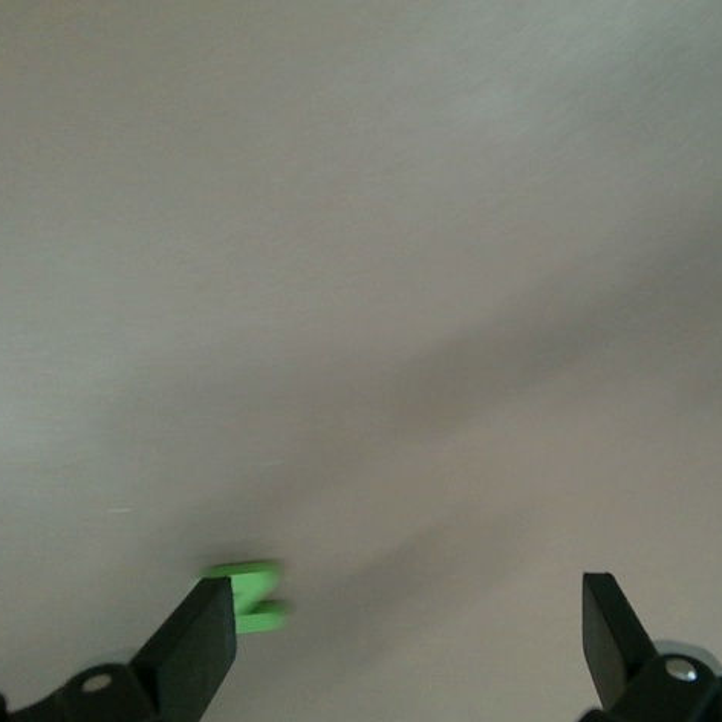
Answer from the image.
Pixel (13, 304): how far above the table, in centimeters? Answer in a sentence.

Its height is 0.0 centimeters.

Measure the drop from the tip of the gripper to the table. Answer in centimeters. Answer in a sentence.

The tips are 9.5 centimeters up.

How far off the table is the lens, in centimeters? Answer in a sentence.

The camera is at 24.2 centimeters.

